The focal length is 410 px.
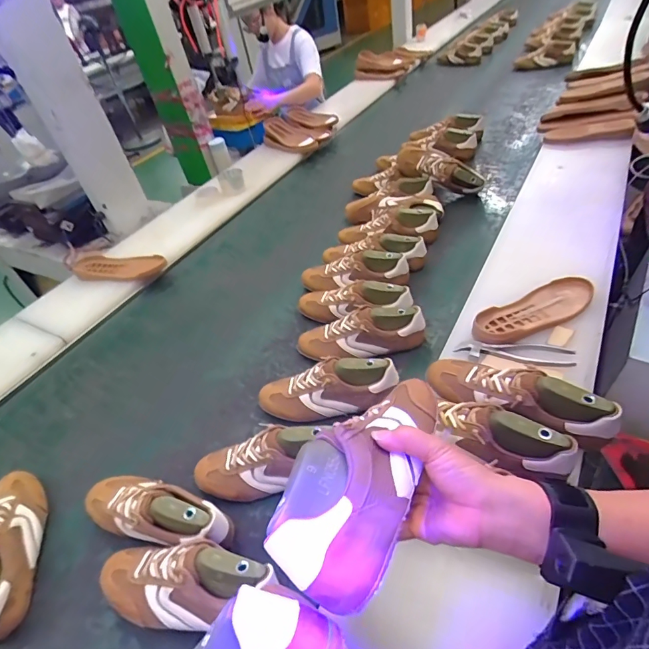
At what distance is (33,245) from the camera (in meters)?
1.574

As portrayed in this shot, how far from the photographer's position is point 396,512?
1.050 ft

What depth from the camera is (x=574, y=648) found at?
29.6 cm

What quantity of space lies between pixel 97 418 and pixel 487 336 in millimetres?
797

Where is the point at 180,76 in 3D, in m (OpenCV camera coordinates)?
(-0.613, -1.055, 1.755)

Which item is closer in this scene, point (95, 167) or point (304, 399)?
point (304, 399)

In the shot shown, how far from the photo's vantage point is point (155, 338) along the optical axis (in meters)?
1.078

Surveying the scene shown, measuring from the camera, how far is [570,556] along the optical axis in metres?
0.271

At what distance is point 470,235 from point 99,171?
3.823ft

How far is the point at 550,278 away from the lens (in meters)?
1.213

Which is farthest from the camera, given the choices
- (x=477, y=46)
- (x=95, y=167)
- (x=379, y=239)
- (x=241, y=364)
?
(x=477, y=46)

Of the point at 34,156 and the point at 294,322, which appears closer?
the point at 294,322

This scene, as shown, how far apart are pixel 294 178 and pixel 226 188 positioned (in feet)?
0.845

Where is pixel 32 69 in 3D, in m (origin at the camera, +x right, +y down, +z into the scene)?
(-0.785, -0.686, 1.110)

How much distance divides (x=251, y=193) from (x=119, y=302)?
65.8 cm

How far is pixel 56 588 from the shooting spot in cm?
63.2

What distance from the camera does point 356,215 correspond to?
120.3 centimetres

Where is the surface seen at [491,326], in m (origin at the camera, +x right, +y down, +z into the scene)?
(0.317, 0.004, 0.784)

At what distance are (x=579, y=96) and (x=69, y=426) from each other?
1.800 m

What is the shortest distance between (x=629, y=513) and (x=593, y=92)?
155.1 centimetres

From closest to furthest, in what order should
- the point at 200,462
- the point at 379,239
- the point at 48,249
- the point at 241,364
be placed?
1. the point at 200,462
2. the point at 241,364
3. the point at 379,239
4. the point at 48,249

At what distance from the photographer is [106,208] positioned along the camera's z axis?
137.2cm

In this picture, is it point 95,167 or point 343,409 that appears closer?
point 343,409
